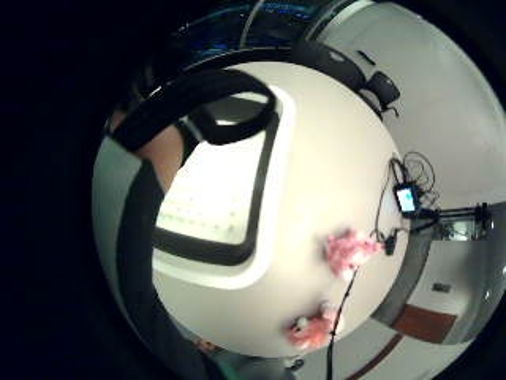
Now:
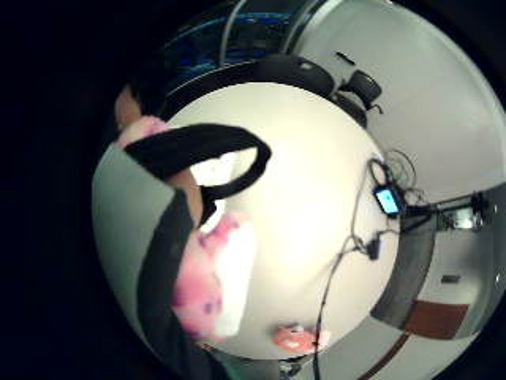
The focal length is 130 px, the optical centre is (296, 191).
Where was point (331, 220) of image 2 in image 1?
[362, 212]
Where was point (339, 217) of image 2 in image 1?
[368, 210]
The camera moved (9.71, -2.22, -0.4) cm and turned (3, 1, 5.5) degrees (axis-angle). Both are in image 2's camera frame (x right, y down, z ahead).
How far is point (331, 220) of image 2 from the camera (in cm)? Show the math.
Match in image 1: (362, 212)
Lens distortion: too large to triangulate
Estimated depth ≈ 35.9 cm
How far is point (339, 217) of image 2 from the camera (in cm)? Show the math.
Match in image 1: (368, 210)
Lens distortion: too large to triangulate
Estimated depth ≈ 37.2 cm
